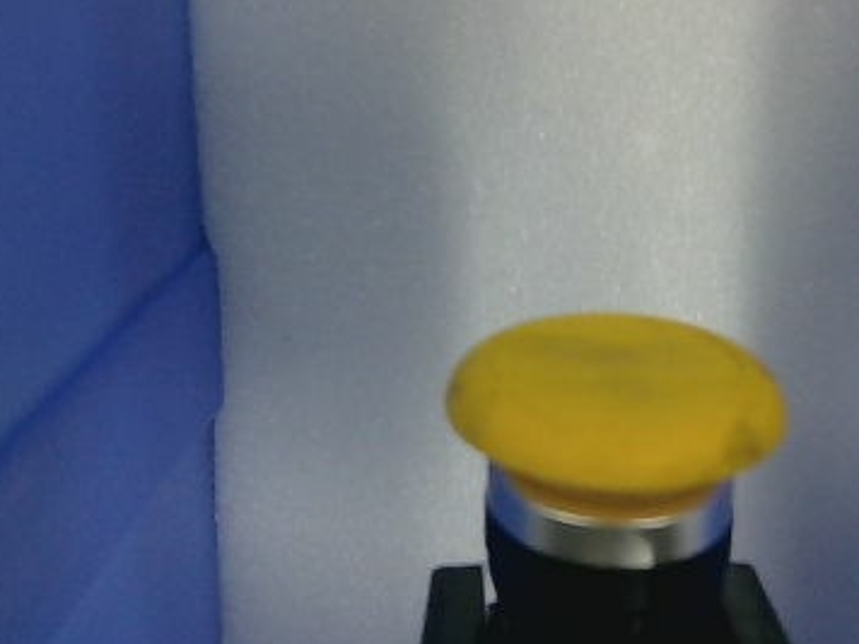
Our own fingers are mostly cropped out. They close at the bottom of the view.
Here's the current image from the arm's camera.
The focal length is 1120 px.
Q: Need depth of the yellow button at (609, 411) from the camera.
[1] 5.6 in
[2] 18.0 in
[3] 10.1 in
[4] 32.3 in
A: 1
Q: Before grasping the yellow button at (609, 411), what lateral and vertical alignment move is needed?
[1] 0.0 in to the right, 1.4 in up
[2] 0.0 in to the right, 1.4 in down
A: 1
